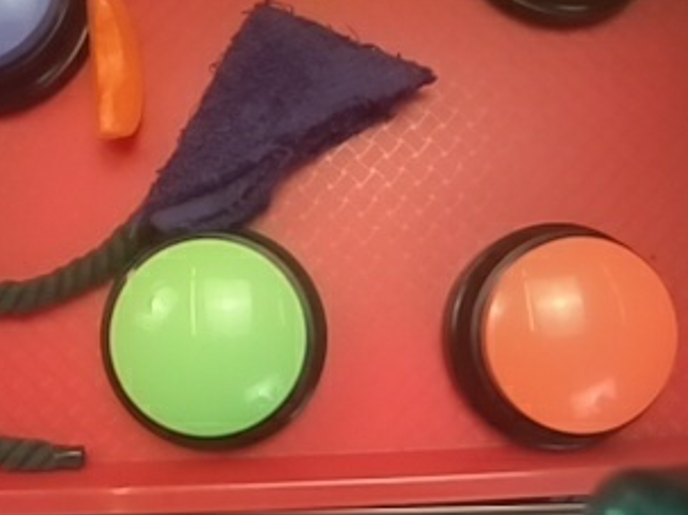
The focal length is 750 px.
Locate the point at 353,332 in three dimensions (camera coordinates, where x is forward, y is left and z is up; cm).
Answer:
(30.5, -0.4, -3.0)

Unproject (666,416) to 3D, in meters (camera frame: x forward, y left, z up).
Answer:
(0.314, -0.136, -0.066)

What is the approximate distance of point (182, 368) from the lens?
0.852ft

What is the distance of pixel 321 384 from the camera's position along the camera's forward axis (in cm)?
30.2

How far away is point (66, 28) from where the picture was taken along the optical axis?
29.4 centimetres

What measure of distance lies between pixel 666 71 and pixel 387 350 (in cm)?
17.4

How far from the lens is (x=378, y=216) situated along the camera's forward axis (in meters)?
0.31

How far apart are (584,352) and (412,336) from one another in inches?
2.67

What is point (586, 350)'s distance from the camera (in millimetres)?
276

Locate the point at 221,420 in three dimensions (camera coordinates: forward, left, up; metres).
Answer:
(0.262, 0.043, -0.058)

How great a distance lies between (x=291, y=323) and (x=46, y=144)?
131mm

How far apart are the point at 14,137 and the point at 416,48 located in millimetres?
172

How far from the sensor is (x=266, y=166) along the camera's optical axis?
295 mm

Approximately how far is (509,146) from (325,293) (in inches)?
3.93

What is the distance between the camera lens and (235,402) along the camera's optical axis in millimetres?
262

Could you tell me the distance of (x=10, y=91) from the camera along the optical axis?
0.977ft

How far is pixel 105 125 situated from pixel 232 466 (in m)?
0.14

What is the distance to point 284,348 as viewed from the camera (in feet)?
0.88
